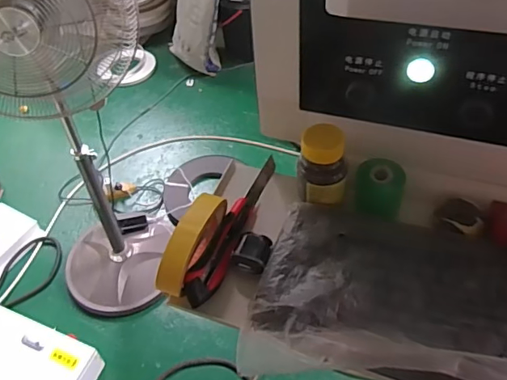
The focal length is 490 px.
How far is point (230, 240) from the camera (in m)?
0.561
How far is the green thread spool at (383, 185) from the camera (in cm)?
55.3
